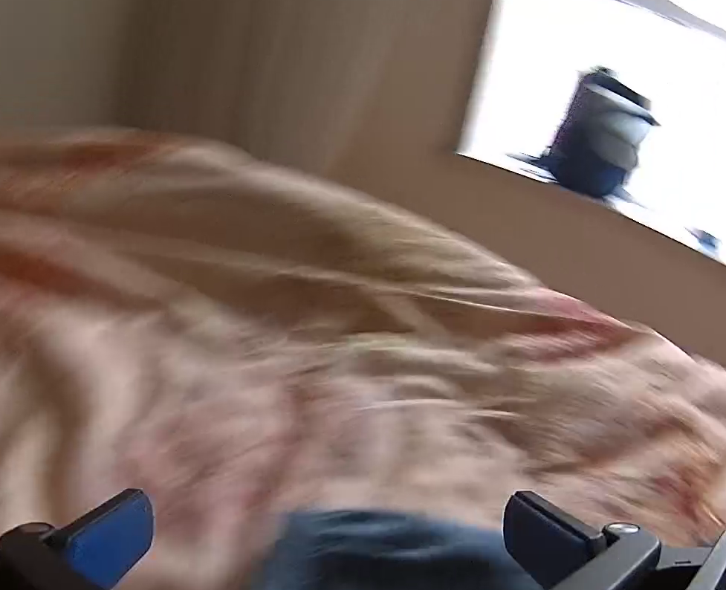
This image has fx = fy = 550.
Query: I'd like the distance from the camera to the spot at <645, 13>. Use a full sentence.
Result: The picture puts the spot at <645, 13> at a depth of 1.91 meters.
Query: Find how much deeper the spot at <74, 18> is than the blue pants located at <397, 575> in this image. Use a full sentence.
Result: The range offset of the spot at <74, 18> beyond the blue pants located at <397, 575> is 1.40 meters.
Query: Tell me how far into the scene the spot at <411, 134> sits, measured from the camera. Use a full sentence.
Result: The distance from the camera to the spot at <411, 134> is 1.72 meters.
Query: Can you tell how far the spot at <281, 79> is from the camera? Use a full sentence.
Result: The distance between the lens and the spot at <281, 79> is 1.74 meters.
Query: What is the depth value of the spot at <367, 472>? Answer in a sentence.
Result: The camera's distance to the spot at <367, 472> comes out to 0.29 meters.
Query: Please verify whether the lens is less than 0.93 meters from the spot at <312, 50>. (Y/N)
Result: N
Query: Estimate the camera's range to the spot at <21, 394>. Use a full sentence.
Result: The spot at <21, 394> appears at a camera distance of 0.26 meters.
Query: I'm wondering how far the spot at <74, 18> is from the blue pants located at <397, 575>. Use a full sentence.
Result: From the blue pants located at <397, 575> to the spot at <74, 18> it is 2.07 meters.
